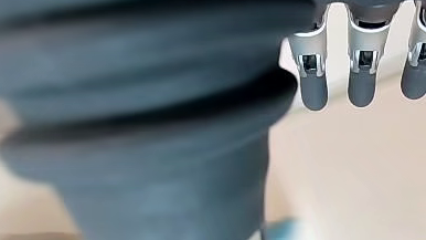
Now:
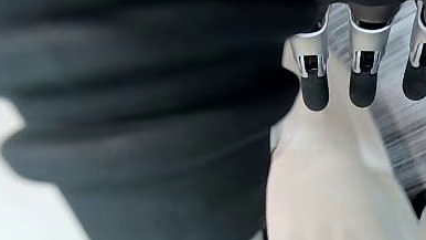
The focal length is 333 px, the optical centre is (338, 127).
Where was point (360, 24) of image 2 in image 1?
on the gripper
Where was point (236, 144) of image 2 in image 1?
on the gripper
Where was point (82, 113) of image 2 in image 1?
on the gripper
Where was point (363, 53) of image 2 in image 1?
on the gripper
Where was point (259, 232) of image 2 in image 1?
on the gripper
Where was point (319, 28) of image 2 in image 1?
on the gripper
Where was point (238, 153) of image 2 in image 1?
on the gripper
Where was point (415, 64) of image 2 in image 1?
on the gripper
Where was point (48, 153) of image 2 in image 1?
on the gripper
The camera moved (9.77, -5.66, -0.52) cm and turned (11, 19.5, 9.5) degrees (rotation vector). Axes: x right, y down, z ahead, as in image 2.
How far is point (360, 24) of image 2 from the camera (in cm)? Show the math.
Same point in image 1: it moves with the camera, so can't triangulate
Depth by eye ≈ 14.2 cm
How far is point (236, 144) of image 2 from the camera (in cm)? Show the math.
Same point in image 1: it moves with the camera, so can't triangulate
Depth by eye ≈ 6.1 cm
